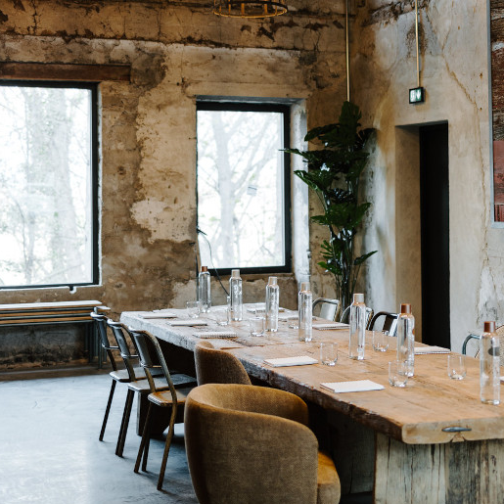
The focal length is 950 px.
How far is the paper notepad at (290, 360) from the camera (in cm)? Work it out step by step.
Opposite edges: (266, 364), (316, 359)
Actual size ≈ 23.0 cm
Size in the image = √((316 − 266)² + (364 − 359)²) = 50 px
Distance from the camera = focal length × actual size / size in the image = 950 × 23.0 / 50 = 437.0 cm
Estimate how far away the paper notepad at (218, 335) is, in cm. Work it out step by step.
Opposite edges: (195, 335), (237, 335)
Actual size ≈ 23.7 cm
Size in the image = 237 − 195 = 42 px
Distance from the camera = focal length × actual size / size in the image = 950 × 23.7 / 42 = 536.1 cm
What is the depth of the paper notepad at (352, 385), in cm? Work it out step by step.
Opposite edges: (321, 385), (383, 388)
Actual size ≈ 24.8 cm
Size in the image = √((383 − 321)² + (388 − 385)²) = 62 px
Distance from the camera = focal length × actual size / size in the image = 950 × 24.8 / 62 = 380.0 cm
